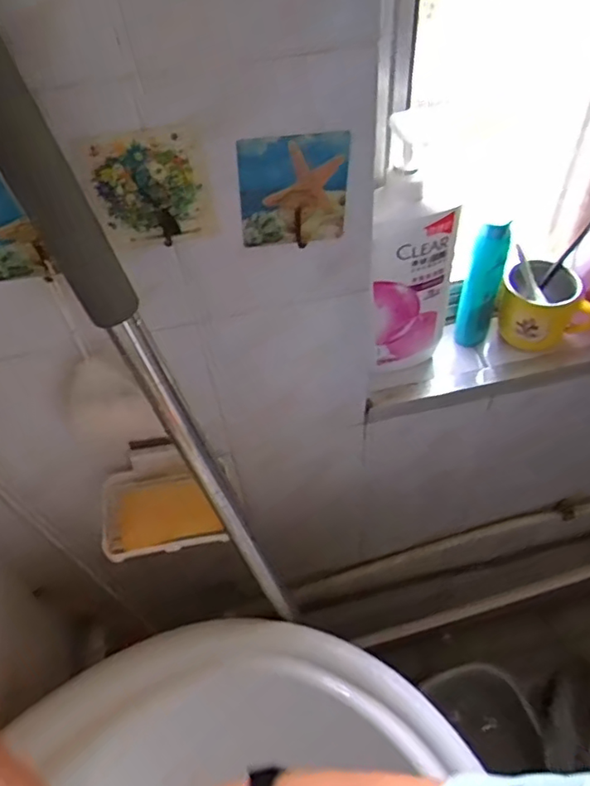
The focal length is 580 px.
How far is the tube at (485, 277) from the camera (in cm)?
63.7
